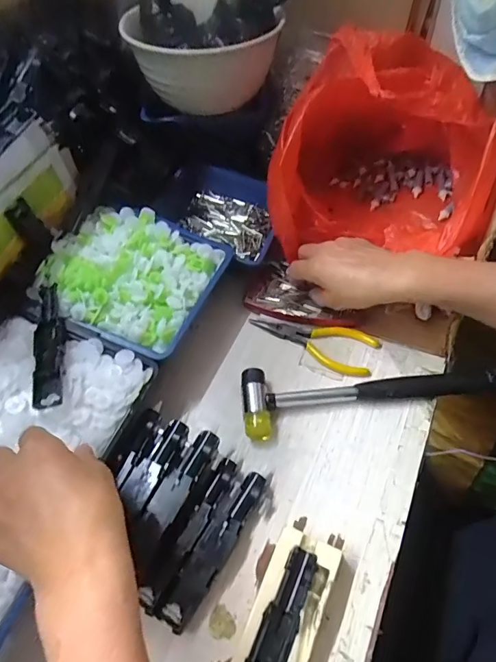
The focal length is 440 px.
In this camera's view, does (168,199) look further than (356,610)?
Yes

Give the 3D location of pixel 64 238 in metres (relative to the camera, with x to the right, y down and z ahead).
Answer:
(-0.180, -0.090, 0.433)

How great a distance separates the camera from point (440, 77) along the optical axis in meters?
0.428

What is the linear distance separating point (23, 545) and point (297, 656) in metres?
0.187

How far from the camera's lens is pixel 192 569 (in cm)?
31.8

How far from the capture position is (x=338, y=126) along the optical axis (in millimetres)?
544

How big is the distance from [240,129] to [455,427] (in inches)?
22.30

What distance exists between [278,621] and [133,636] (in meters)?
0.125

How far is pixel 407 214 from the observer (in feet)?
1.703

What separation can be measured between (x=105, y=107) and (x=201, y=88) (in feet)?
0.325

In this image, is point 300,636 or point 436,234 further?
point 436,234

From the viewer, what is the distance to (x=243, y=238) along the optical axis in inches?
19.61

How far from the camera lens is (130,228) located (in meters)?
0.448

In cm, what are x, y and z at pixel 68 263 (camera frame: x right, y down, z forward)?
(-17.0, -6.4, 41.8)

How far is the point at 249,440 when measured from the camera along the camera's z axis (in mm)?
389

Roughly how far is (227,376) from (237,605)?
190 millimetres

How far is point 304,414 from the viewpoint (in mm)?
398

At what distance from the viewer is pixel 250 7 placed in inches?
17.33

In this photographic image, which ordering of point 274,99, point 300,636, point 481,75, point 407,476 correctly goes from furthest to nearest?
1. point 274,99
2. point 481,75
3. point 407,476
4. point 300,636

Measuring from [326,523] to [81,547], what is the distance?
196mm

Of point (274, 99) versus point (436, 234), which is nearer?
point (436, 234)

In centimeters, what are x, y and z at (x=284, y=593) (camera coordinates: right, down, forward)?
(2.5, 18.1, 30.5)

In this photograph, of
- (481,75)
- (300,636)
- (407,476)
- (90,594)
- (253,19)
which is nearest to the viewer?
(90,594)
